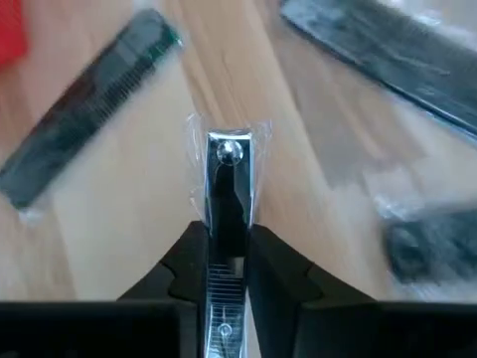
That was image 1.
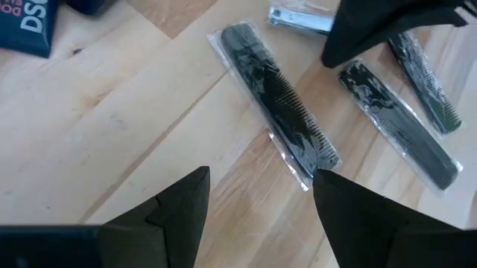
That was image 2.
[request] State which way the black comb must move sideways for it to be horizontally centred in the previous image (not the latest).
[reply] Right.
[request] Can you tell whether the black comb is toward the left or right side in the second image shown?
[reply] Right.
